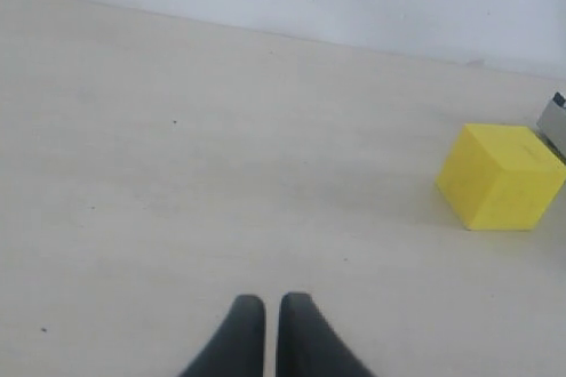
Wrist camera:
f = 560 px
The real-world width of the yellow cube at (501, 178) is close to 3.3 in.
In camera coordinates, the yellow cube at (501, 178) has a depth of 16.2 in.
